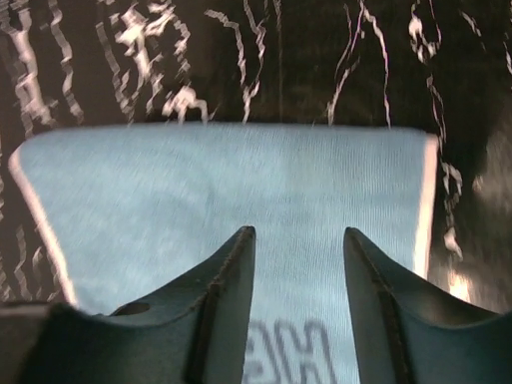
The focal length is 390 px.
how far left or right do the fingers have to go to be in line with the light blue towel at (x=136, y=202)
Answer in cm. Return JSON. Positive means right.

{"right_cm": -10.5}

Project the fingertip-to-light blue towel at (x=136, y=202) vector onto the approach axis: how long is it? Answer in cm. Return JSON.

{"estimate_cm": 7.1}

